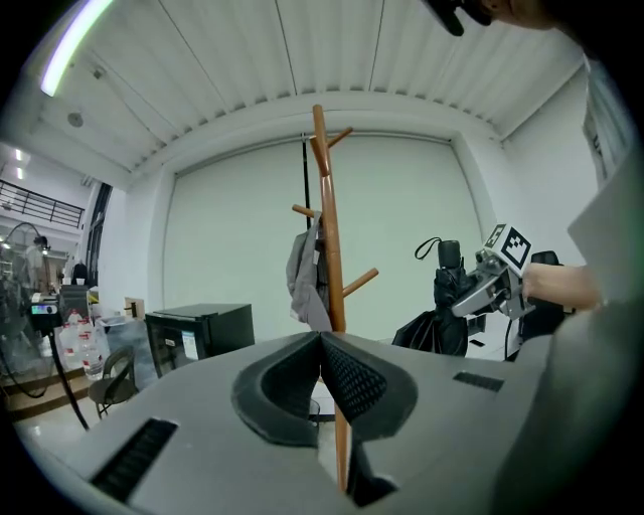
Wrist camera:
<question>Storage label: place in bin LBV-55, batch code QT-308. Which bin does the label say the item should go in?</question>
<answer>The label says it should go in bin LBV-55.</answer>
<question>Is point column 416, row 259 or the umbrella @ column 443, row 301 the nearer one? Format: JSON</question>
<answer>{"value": "umbrella @ column 443, row 301"}</answer>
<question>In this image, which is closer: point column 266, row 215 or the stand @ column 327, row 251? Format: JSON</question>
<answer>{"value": "stand @ column 327, row 251"}</answer>
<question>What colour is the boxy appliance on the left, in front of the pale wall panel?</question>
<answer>Black</answer>
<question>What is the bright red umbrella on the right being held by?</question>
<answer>The umbrella is black, not red, and it is held by a gripper device on the right.</answer>
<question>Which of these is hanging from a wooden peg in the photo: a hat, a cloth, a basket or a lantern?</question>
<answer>Cloth</answer>
